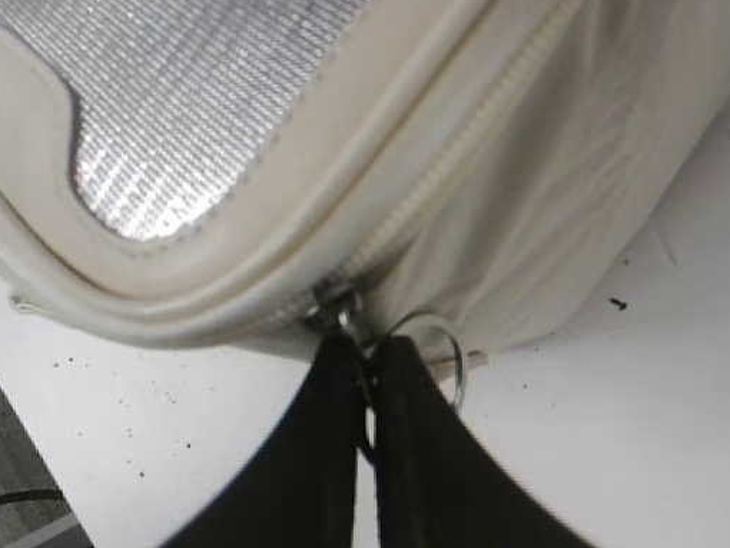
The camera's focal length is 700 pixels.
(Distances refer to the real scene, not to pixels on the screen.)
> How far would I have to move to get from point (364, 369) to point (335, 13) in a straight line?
About 2.1 in.
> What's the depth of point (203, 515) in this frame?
About 2.9 in.
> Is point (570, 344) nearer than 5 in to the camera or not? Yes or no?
No.
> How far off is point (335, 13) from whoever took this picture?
About 4.0 in.
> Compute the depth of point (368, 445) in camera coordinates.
About 4.6 in.
